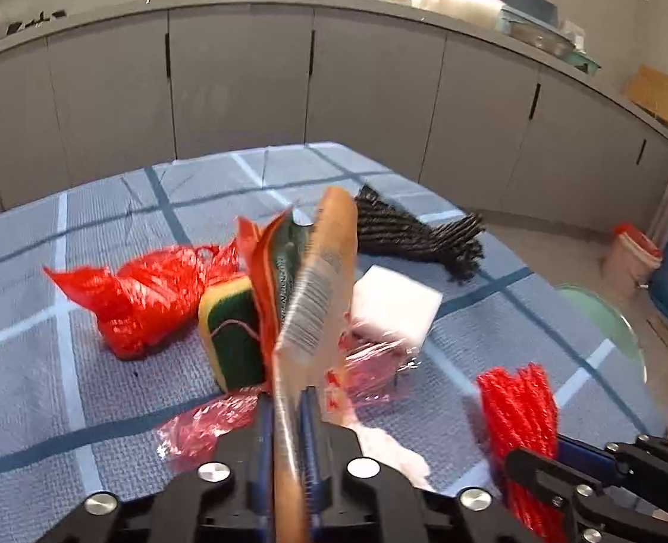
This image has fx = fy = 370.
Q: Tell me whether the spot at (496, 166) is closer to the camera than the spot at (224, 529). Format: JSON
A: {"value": false}
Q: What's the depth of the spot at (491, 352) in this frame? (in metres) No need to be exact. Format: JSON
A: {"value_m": 0.23}
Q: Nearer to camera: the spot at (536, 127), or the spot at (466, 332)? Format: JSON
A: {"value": "spot at (466, 332)"}
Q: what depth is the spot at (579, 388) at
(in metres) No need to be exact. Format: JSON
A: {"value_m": 0.21}
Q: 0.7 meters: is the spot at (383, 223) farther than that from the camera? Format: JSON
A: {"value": false}
